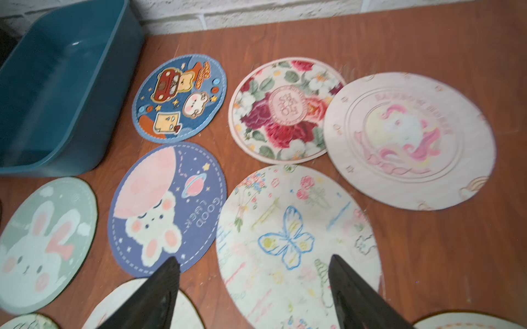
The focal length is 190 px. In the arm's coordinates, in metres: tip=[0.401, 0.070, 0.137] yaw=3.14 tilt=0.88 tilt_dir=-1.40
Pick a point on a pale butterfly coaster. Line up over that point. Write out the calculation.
Pale butterfly coaster: at (294, 236)
Where the gripper would land: (279, 255)
Offset right in the picture ≈ 0.018 m
Offset up in the picture ≈ 0.019 m
Picture right, in the arm's axes = (cos(yaw), sin(yaw)) = (cos(3.14), sin(3.14)) = (-1.000, 0.002)
Picture up, in the arm's axes = (-sin(yaw), cos(yaw)) = (-0.002, -1.000)
Move = offset right · picture right + offset up · picture up = 0.018 · (-1.000, 0.002) + 0.019 · (-0.002, -1.000) = (-0.018, -0.019) m
Target = tip + move = (0.401, 0.070) + (-0.018, -0.019) = (0.383, 0.051) m
Length of the move = √((-0.018)² + (-0.019)²) = 0.026 m
Lined up already (within 0.02 m)? 0.026 ≥ 0.02, so no
